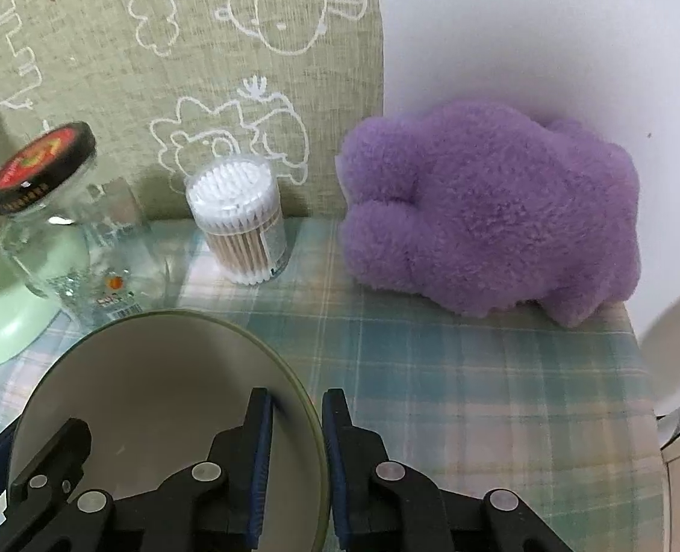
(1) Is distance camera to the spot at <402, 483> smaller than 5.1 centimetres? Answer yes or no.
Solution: No
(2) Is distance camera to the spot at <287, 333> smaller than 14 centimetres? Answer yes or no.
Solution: No
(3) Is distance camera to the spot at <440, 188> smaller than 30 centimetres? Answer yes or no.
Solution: Yes
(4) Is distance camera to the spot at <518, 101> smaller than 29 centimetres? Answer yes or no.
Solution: Yes
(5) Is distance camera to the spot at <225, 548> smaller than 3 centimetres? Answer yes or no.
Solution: No
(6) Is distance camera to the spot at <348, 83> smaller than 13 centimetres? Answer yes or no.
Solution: No
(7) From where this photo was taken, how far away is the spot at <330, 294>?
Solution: 25.0 centimetres
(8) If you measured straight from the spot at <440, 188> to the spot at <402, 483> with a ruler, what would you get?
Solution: 16.9 centimetres
